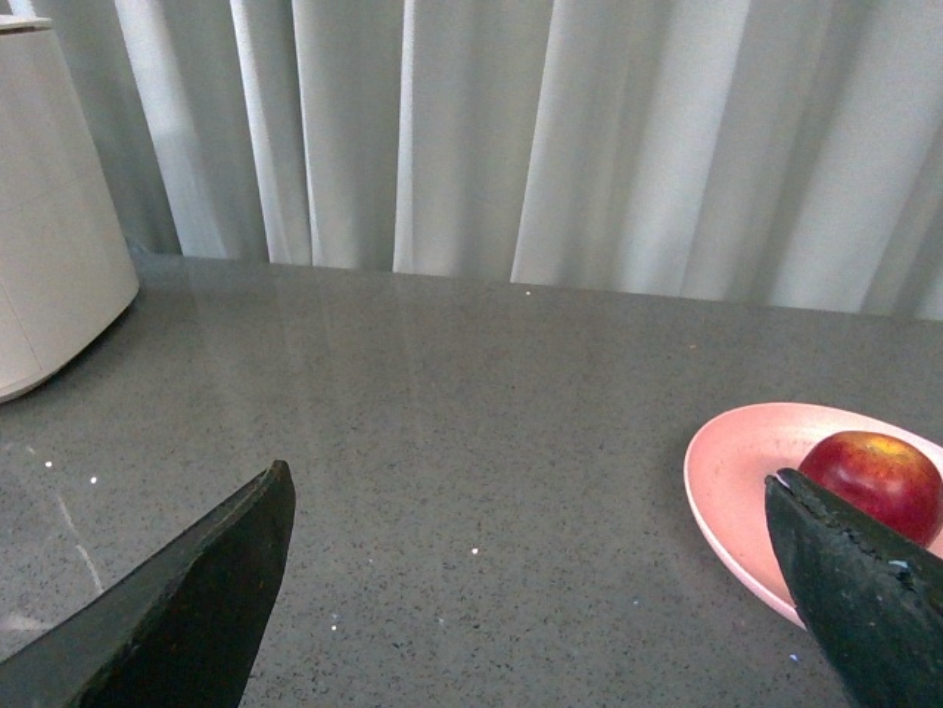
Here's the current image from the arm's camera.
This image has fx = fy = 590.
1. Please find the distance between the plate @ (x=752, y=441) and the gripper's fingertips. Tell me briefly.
424 millimetres from the fingertips.
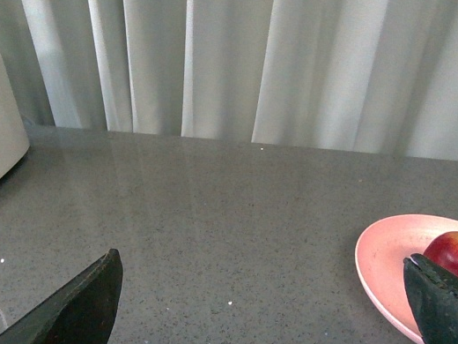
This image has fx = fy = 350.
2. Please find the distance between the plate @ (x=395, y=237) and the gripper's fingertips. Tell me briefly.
425 millimetres from the fingertips.
